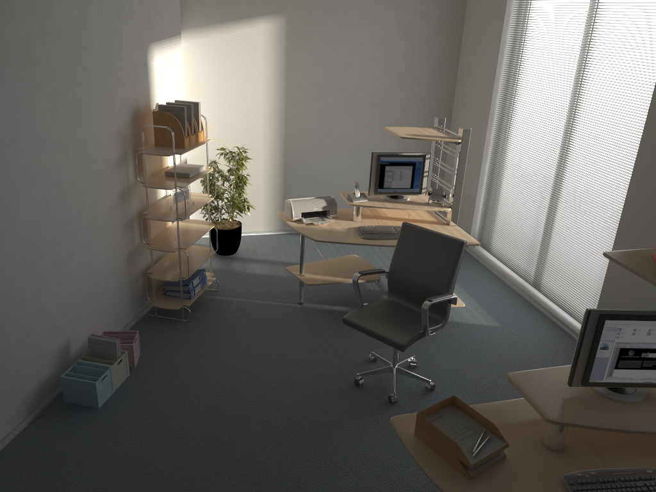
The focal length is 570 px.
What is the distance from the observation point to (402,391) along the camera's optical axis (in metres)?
3.89

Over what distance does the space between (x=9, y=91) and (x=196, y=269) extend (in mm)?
2027

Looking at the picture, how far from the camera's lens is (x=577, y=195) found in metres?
4.67

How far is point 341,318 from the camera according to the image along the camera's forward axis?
188 inches

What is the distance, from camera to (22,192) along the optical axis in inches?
125

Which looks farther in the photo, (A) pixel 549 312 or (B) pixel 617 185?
(A) pixel 549 312

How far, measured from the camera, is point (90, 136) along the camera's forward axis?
3.71 m

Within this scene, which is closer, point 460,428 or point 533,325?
point 460,428

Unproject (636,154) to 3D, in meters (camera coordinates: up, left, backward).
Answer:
(0.66, -2.20, -4.06)

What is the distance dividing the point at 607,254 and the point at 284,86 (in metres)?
4.20

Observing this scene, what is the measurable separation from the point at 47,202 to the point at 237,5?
3.08m

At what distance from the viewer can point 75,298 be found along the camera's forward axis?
378cm

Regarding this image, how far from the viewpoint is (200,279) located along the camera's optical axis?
483 centimetres

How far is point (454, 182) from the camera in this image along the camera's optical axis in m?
4.75

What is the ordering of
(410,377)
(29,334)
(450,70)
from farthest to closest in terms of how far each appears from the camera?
(450,70) > (410,377) > (29,334)

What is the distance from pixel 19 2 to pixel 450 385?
349 centimetres

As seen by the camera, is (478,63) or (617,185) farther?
(478,63)

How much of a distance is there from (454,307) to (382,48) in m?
2.87

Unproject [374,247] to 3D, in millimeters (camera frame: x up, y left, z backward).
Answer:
(-18, -512, -6268)

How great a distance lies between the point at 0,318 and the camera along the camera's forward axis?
312 centimetres

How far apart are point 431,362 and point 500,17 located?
3.43 meters

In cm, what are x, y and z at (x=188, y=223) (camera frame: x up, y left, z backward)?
(19, 121, -489)

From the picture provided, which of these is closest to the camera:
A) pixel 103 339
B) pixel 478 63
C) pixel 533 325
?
pixel 103 339
